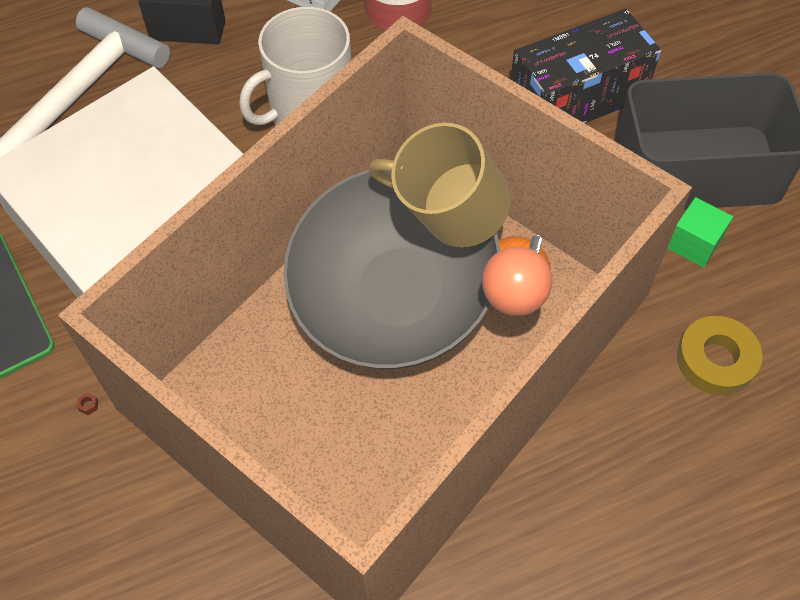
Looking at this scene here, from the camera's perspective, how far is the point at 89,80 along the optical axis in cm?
105.7

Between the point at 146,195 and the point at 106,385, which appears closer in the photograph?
the point at 106,385

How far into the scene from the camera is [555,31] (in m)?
1.11

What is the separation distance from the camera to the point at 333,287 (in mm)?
914

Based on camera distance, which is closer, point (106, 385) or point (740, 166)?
point (106, 385)

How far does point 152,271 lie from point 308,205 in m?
0.19

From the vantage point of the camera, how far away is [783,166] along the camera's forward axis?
93.3cm

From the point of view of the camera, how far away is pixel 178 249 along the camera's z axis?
790 millimetres

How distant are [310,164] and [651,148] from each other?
0.37m

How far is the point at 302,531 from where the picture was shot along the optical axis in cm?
67.4

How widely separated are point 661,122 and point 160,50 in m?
0.54

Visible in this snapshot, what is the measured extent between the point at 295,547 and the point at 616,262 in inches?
12.77

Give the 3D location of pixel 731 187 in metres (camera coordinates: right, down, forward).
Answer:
(0.321, -0.109, 0.957)

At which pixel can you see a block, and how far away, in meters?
[699, 232], 0.922 meters

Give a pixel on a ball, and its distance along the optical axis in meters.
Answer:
(517,281), 0.778 meters

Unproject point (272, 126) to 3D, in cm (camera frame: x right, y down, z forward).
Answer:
(-13.4, -18.3, 104.2)

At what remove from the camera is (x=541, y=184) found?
90.3 cm

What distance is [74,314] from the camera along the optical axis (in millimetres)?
733

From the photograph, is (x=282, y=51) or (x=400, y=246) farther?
(x=282, y=51)
